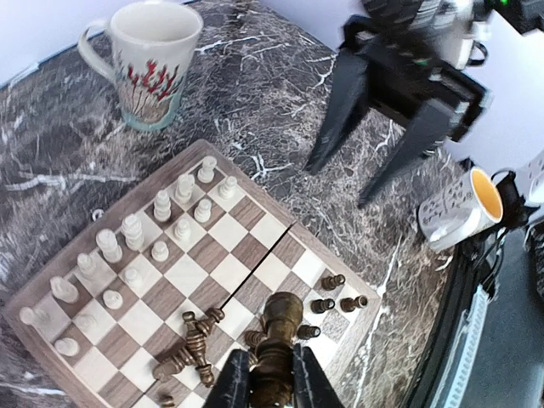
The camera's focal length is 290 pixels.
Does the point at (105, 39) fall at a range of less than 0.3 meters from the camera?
no
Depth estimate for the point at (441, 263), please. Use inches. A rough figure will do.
16
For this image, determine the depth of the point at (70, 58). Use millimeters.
345
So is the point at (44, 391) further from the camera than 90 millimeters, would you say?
yes
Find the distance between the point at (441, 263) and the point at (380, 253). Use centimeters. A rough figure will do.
14
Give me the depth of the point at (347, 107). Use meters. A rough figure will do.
0.16
